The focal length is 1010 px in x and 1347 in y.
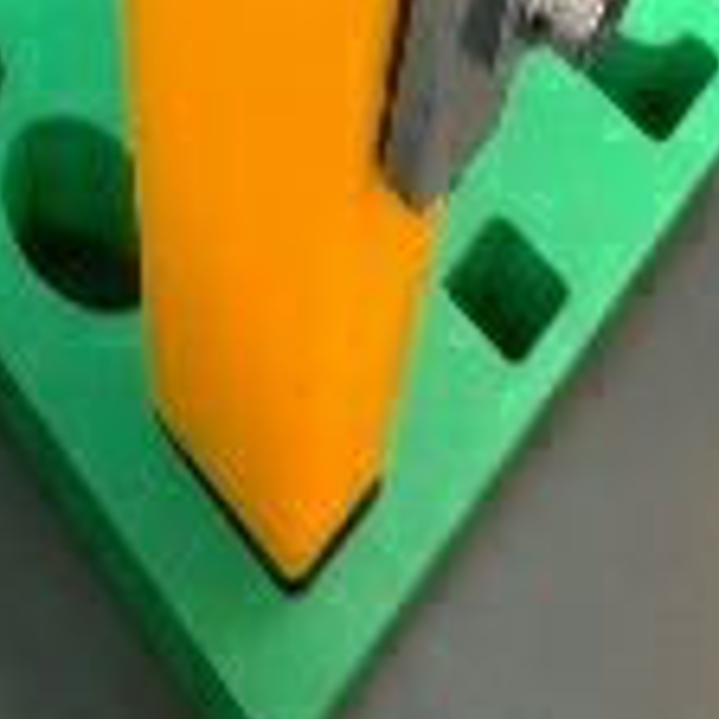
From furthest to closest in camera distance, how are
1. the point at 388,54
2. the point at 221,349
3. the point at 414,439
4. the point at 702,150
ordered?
the point at 702,150 → the point at 414,439 → the point at 221,349 → the point at 388,54

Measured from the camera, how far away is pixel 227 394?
0.658 feet

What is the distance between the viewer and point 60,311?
10.14 inches

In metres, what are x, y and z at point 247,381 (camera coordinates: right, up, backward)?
(-0.021, -0.003, -0.191)

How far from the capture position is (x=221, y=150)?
15.4 centimetres

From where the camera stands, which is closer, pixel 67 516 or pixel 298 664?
pixel 298 664

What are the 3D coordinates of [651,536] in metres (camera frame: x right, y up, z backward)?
(0.086, -0.038, -0.320)

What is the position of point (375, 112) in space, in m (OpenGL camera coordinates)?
(0.002, 0.024, -0.132)

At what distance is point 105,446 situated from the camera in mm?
247

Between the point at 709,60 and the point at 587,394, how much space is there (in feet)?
0.288

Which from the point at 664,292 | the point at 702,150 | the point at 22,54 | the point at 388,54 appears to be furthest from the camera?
the point at 664,292

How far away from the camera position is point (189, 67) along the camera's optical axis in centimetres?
14.8

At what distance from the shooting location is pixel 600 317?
28.3cm

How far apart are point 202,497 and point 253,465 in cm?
4.1

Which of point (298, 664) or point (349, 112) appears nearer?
point (349, 112)

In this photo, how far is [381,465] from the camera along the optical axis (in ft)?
0.783

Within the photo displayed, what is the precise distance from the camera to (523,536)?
0.312m

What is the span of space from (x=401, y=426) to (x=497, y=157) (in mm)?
72

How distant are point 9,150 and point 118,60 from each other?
0.039 metres

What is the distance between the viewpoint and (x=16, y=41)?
0.284 meters

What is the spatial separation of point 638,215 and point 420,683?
117mm

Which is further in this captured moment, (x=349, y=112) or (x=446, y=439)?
(x=446, y=439)
